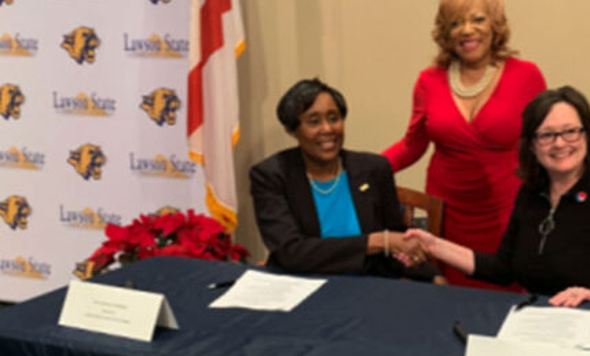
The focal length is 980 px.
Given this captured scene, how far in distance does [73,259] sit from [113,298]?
268cm

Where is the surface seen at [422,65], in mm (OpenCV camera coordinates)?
(546, -482, 4142)

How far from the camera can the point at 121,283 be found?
2362 millimetres

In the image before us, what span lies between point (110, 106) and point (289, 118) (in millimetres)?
2030

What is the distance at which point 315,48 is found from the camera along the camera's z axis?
418 cm

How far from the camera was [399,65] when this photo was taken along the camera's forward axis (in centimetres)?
414

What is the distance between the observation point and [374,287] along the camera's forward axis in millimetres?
2256

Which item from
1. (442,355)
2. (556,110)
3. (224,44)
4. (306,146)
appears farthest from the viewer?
(224,44)

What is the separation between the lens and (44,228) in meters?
4.71

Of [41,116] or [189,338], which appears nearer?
[189,338]

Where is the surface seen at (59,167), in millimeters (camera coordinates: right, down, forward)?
(-1083, -51, 4618)

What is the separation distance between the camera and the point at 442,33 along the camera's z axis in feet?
9.50

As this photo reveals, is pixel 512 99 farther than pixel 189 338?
Yes

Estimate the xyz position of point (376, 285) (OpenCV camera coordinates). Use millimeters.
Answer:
(190, 251, 2279)

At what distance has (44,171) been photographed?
4656 mm

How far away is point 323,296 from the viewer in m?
2.21

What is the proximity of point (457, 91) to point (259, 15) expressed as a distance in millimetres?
1543

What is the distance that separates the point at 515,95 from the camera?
2829mm

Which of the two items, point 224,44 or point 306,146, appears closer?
point 306,146

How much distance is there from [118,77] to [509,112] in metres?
2.13

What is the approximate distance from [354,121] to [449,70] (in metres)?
1.29

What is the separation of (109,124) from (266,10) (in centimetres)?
89

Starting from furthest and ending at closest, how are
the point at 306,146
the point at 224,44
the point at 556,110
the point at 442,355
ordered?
the point at 224,44
the point at 306,146
the point at 556,110
the point at 442,355
